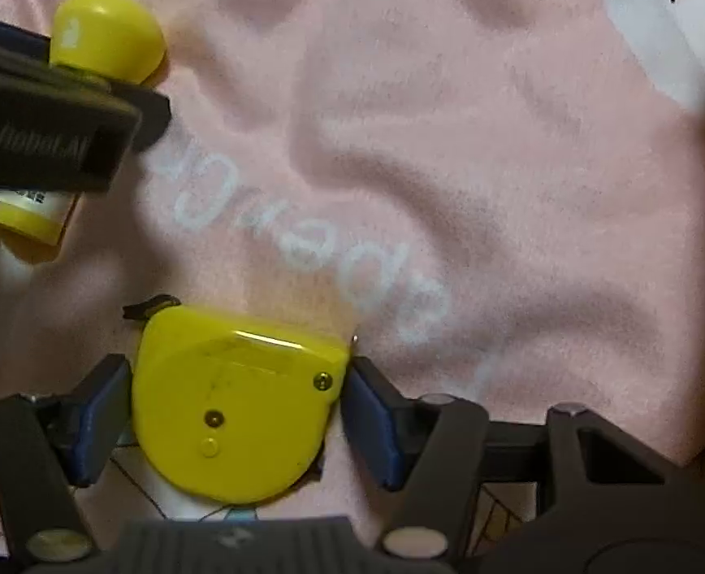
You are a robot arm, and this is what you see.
camera range to the spot at (584, 540):
6.2 centimetres
range to the spot at (353, 123):
16.9 centimetres
more distant: the spot at (306, 28) or the spot at (581, 245):
The spot at (306, 28)
the spot at (353, 123) → the spot at (217, 174) length:
4.2 centimetres
the spot at (96, 22) depth from viewpoint:
16.0 centimetres
estimated 3D distance, the spot at (96, 22) to the spot at (306, 28):
6.6 centimetres
